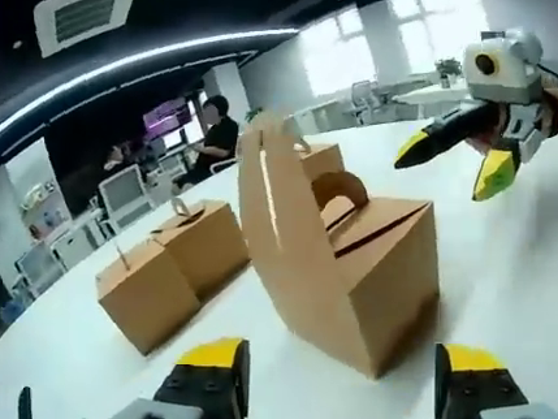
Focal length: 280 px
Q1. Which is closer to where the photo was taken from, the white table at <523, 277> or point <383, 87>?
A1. I'd say the white table at <523, 277>.

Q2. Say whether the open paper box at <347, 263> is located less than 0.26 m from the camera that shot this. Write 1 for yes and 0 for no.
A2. 1

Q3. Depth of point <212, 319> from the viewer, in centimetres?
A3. 27.3 cm.

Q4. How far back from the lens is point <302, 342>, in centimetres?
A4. 20.3 cm.

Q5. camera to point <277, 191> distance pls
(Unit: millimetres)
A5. The depth is 134 mm.

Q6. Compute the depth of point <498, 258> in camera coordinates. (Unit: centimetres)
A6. Roughly 18.6 cm from the viewpoint.

